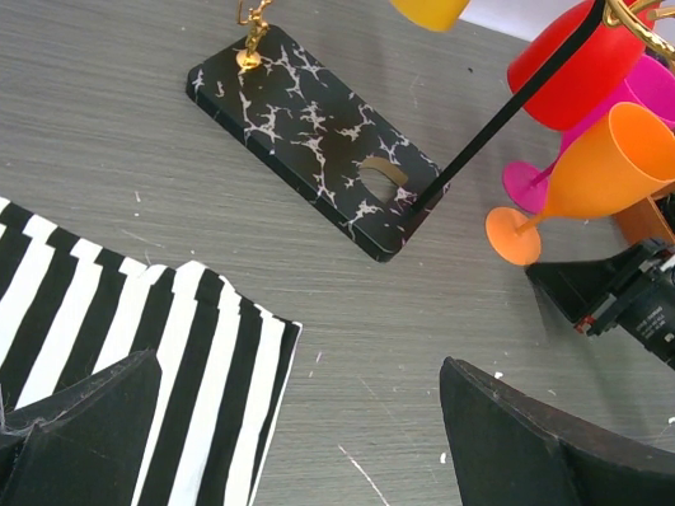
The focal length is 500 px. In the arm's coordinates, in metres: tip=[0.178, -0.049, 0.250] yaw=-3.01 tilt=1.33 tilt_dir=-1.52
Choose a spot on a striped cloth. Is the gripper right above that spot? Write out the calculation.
Striped cloth: pixel (17, 308)
Going straight down, the gripper lands at: (197, 461)
Gap right in the image: about -0.137 m
Gap up in the image: about 0.096 m
Image right, in the arm's axes = (cos(yaw), sin(yaw)) = (cos(-3.01), sin(-3.01)) = (-0.991, -0.131)
Image up, in the arm's axes = (-sin(yaw), cos(yaw)) = (0.131, -0.991)
Move = gap right * image right + gap up * image up = -0.137 * (-0.991, -0.131) + 0.096 * (0.131, -0.991) = (0.148, -0.077) m
New position = tip + move = (0.178, -0.049) + (0.148, -0.077) = (0.326, -0.126) m
Distance to move = sqrt(0.148^2 + (-0.077)^2) = 0.167 m
Lined up (within 0.02 m)? 0.167 >= 0.02, so no
